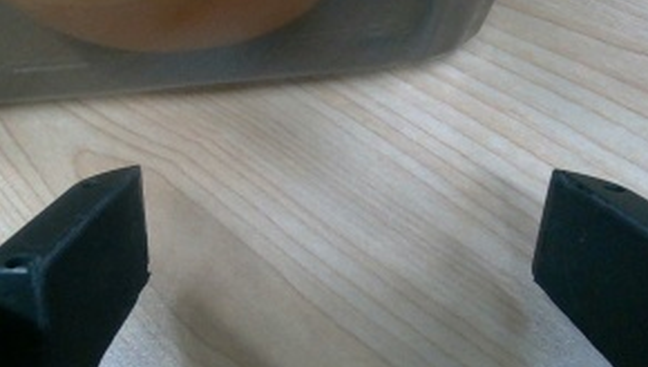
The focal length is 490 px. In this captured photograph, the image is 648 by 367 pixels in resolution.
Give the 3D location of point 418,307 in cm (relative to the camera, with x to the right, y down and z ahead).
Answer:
(2.1, 2.7, 10.9)

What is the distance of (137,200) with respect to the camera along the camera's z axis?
87mm

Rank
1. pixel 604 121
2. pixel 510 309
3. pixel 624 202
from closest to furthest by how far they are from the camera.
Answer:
pixel 624 202, pixel 510 309, pixel 604 121

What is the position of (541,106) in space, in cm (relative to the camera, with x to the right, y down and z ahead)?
(5.9, -2.1, 13.5)

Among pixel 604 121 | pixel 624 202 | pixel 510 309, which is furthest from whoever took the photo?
pixel 604 121

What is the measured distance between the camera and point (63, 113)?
0.13 m

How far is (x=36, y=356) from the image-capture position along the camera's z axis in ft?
0.20

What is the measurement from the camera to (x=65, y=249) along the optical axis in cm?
6.4

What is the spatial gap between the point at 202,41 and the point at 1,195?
0.07 m

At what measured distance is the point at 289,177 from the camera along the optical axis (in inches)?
4.90

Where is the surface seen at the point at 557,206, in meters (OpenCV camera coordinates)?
(0.041, 0.004, 0.088)

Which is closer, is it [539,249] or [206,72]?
[539,249]

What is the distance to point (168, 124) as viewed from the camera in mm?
132

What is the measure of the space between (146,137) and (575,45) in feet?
0.41

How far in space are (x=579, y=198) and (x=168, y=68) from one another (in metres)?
0.10

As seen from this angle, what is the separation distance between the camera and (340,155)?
128 millimetres

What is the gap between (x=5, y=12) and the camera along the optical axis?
0.325ft

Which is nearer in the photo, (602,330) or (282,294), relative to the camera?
(602,330)

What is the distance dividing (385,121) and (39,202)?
0.306 feet

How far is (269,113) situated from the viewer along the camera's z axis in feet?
0.44

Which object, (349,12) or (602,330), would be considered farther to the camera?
(349,12)

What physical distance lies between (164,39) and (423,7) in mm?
63
